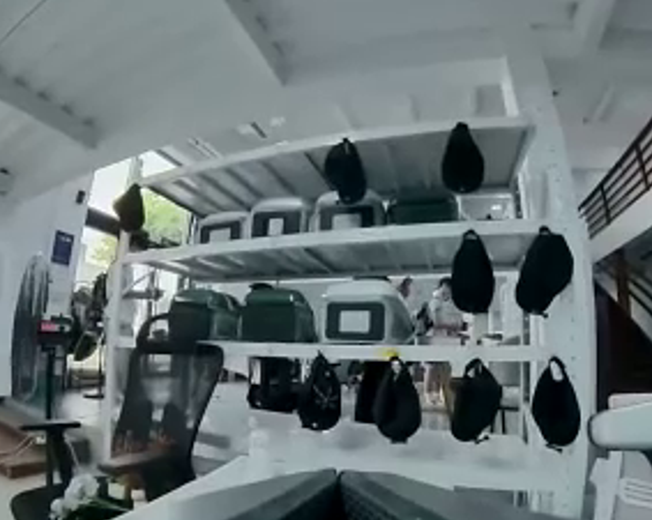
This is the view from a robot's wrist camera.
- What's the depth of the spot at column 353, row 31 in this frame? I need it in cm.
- That's 197.4 cm.
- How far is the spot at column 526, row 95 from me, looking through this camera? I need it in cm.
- Somewhere near 163.5 cm.
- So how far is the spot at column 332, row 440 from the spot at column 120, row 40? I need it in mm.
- Looks like 2672 mm.
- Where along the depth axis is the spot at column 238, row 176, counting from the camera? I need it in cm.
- The depth is 170.4 cm.
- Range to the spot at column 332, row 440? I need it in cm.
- About 128.4 cm.
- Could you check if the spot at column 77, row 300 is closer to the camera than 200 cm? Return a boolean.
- false
